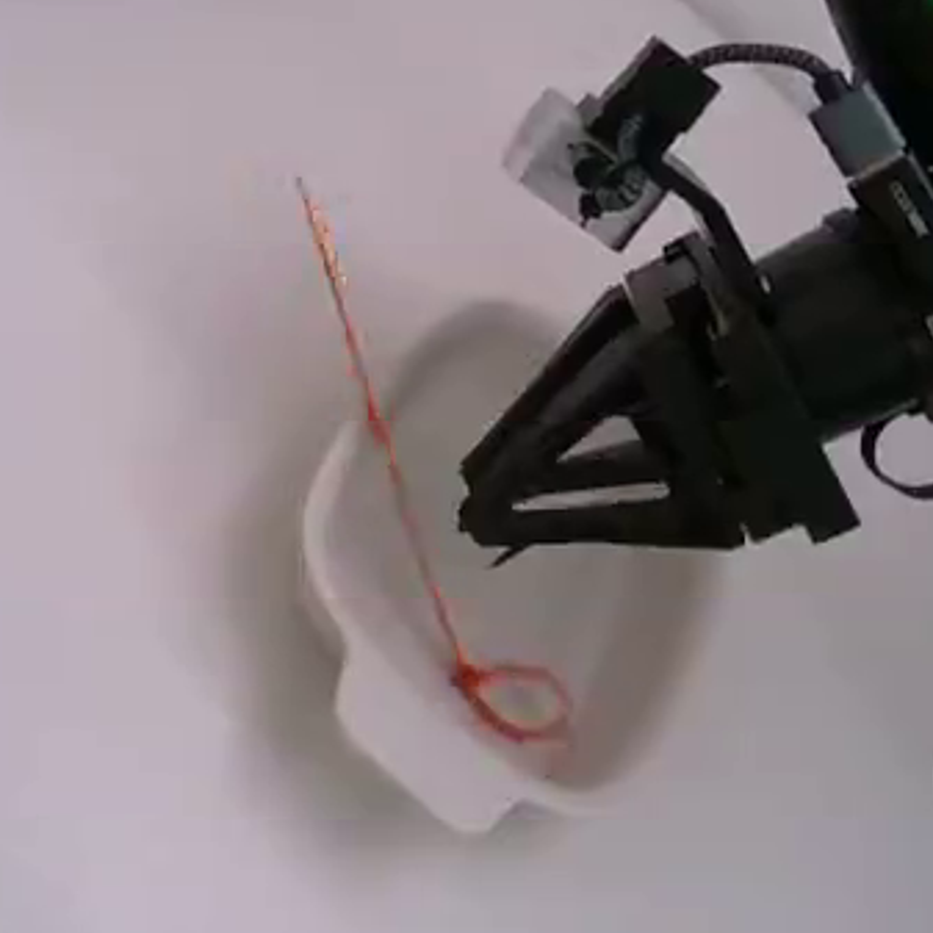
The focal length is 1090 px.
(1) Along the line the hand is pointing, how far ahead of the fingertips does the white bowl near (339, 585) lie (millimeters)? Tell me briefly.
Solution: The white bowl near (339, 585): 182 millimetres.
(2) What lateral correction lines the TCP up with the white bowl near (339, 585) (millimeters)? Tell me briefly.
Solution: About 22 millimetres left.
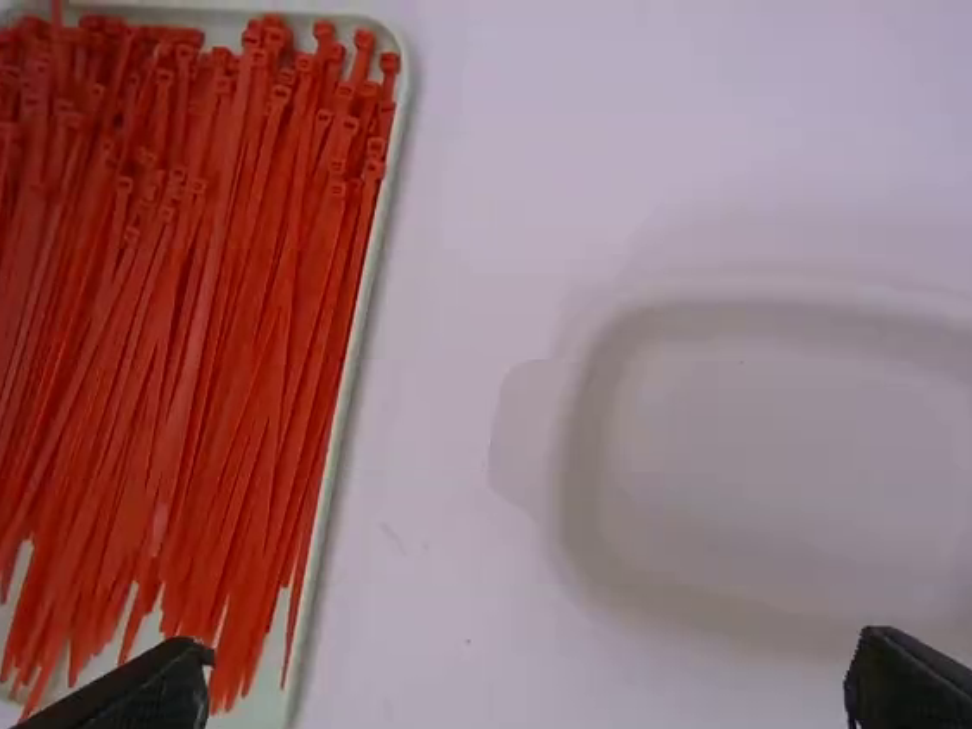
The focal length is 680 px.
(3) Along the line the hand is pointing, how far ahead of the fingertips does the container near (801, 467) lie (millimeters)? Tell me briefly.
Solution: The container near (801, 467): 178 millimetres.
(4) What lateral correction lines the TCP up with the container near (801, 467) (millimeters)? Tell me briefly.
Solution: About 114 millimetres right.
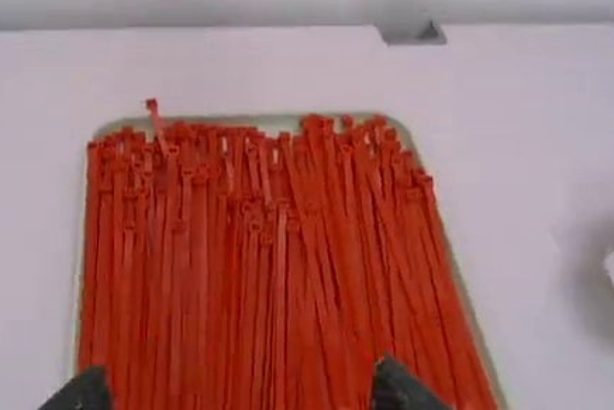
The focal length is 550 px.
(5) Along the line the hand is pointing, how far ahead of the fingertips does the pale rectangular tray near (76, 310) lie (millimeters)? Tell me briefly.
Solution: The pale rectangular tray near (76, 310): 214 millimetres.
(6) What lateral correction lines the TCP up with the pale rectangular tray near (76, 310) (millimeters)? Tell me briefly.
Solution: About 105 millimetres left.
